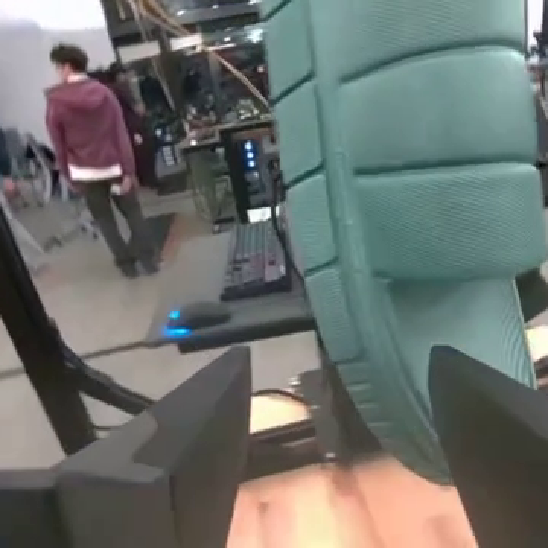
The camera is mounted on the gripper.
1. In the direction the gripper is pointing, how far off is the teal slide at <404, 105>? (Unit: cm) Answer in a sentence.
The gripper's remaining advance to be level with the teal slide at <404, 105> is 2.5 centimetres.
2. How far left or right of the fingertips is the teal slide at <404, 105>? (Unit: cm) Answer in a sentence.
Centering the tool tip on the teal slide at <404, 105> calls for a sideways translation of 1.3 centimetres right.
